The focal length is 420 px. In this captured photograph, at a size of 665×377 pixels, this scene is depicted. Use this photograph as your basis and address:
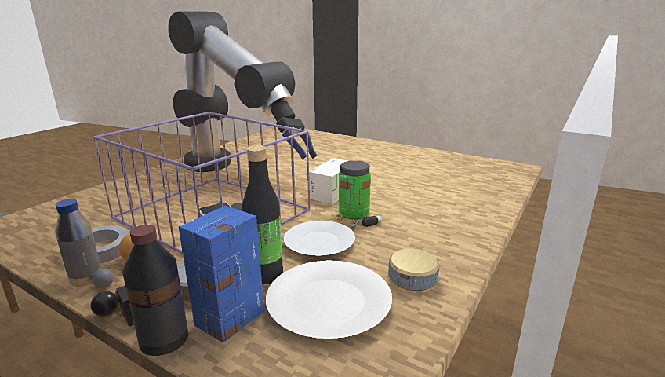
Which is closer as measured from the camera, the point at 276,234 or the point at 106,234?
the point at 276,234

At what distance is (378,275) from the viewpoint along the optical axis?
711 millimetres

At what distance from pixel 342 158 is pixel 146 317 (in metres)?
0.887

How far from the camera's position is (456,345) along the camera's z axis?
60.7 cm

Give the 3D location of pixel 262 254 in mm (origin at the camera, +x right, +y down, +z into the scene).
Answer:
(-115, 108, 693)

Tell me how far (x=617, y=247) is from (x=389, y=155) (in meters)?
1.612

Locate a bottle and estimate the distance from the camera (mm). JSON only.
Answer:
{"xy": [266, 214], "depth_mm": 669}

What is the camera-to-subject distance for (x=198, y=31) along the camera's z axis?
3.523 ft

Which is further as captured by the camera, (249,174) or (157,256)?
(249,174)

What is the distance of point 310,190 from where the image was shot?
103.5 cm

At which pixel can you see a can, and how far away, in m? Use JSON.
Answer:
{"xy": [413, 269], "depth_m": 0.692}

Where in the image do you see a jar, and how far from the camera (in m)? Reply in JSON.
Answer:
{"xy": [354, 189], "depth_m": 0.908}

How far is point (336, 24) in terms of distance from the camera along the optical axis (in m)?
2.704

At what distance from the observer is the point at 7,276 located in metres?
0.777

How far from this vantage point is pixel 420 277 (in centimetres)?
68.3

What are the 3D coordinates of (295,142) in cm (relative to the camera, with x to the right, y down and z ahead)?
(-9.0, -11.1, 101.8)

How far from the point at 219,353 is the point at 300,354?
10.9cm

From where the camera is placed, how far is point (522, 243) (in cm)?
225.7

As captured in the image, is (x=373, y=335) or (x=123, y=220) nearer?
(x=373, y=335)

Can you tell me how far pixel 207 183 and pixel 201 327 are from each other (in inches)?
23.68
